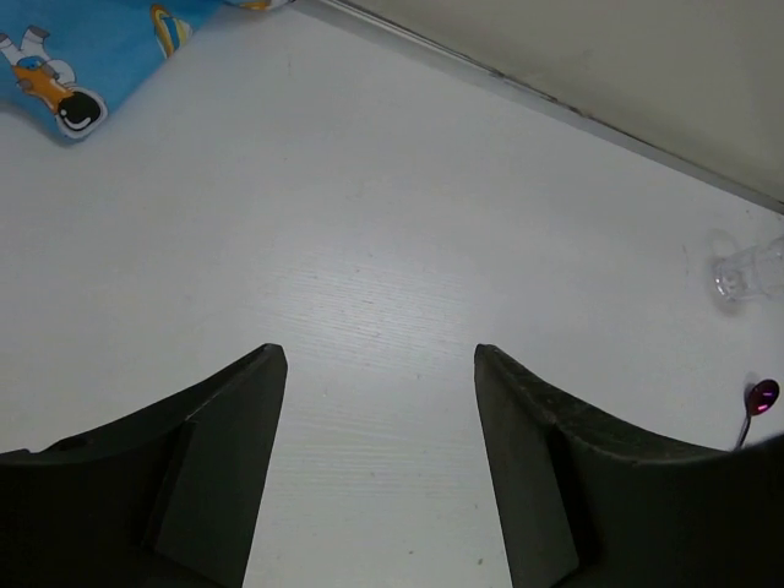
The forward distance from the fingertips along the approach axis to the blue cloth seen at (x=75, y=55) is 273 mm.
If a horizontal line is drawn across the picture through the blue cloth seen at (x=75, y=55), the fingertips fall below it.
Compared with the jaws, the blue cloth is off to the left.
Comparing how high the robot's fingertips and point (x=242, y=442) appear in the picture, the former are higher.
